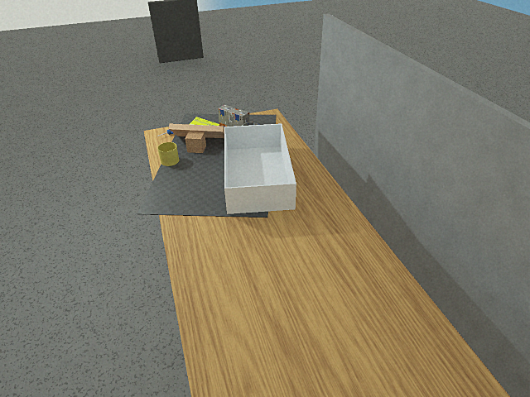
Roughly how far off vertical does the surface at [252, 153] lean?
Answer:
90 deg
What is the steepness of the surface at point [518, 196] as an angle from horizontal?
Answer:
90 deg
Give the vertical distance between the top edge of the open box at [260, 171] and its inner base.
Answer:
8.1 centimeters
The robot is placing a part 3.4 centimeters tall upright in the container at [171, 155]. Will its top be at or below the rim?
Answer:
yep
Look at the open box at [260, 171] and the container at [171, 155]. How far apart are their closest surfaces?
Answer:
14.9 centimeters
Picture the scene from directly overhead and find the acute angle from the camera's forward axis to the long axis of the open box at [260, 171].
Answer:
4 deg
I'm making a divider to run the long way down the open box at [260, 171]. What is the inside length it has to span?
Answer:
31.5 centimeters
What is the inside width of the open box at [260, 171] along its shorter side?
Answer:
17.4 centimeters
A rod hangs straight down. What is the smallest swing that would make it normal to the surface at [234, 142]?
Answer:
90 deg
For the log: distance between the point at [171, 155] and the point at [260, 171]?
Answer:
27.8 centimeters
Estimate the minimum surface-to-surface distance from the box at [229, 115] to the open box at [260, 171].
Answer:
9.8 centimeters
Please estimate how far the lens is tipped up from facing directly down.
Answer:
51 deg
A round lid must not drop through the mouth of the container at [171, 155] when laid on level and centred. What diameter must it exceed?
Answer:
5.6 centimeters
